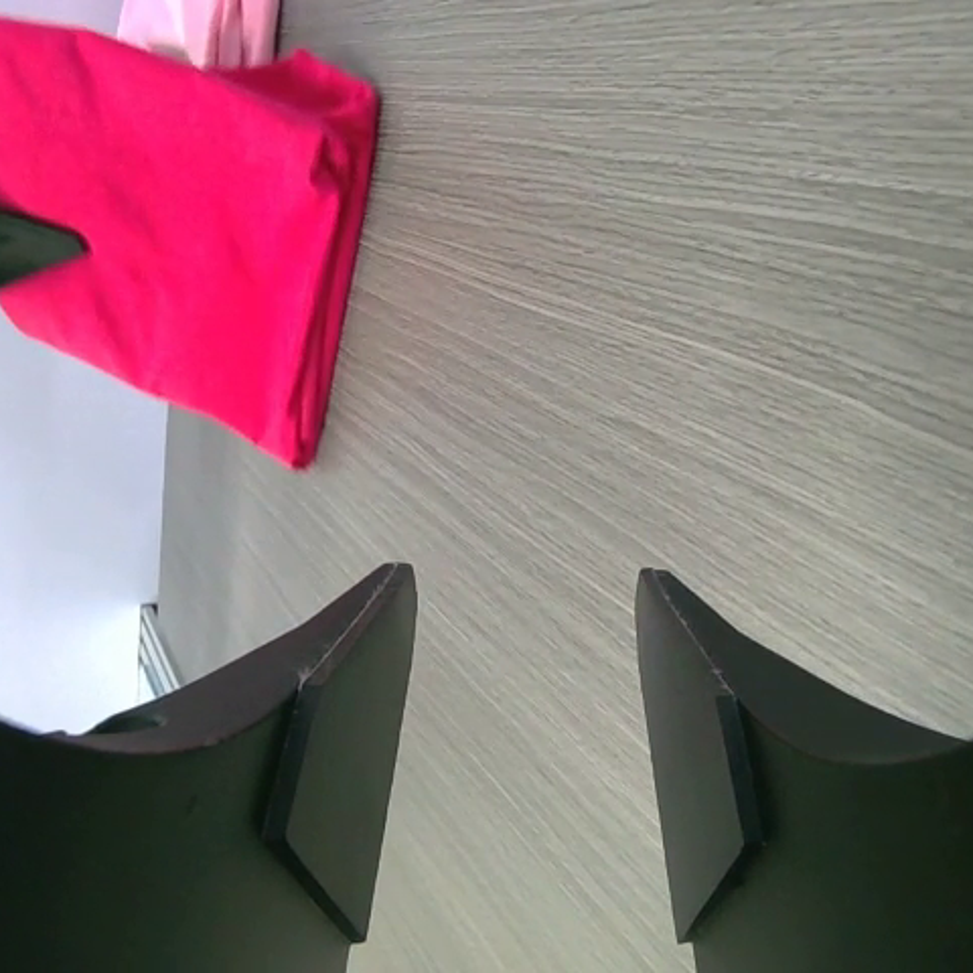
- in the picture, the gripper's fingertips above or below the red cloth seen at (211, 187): below
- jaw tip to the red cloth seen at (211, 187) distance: 14.8 inches
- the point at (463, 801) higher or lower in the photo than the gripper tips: lower
